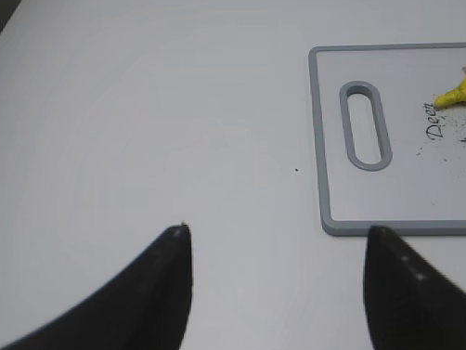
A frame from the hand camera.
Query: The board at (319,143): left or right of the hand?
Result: right
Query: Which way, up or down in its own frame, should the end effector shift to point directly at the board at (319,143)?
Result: down
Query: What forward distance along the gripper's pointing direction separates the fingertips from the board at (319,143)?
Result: approximately 29.7 cm
